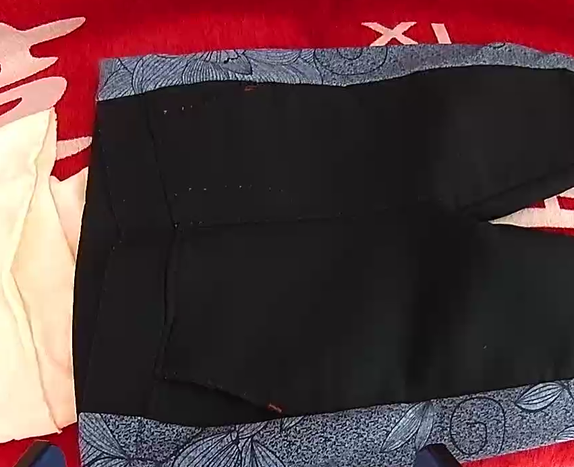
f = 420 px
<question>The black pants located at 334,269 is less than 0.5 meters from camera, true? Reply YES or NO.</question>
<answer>YES</answer>
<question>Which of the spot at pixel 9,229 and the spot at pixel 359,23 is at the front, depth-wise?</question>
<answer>the spot at pixel 9,229</answer>
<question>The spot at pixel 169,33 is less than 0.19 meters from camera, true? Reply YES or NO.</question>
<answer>NO</answer>
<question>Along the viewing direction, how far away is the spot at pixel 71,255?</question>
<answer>roughly 0.285 meters</answer>
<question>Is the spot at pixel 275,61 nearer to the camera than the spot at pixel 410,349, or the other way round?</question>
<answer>the spot at pixel 410,349</answer>
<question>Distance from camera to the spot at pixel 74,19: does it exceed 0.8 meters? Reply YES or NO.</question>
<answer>NO</answer>
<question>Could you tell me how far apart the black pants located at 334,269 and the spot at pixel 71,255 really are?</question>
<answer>roughly 0.196 meters</answer>
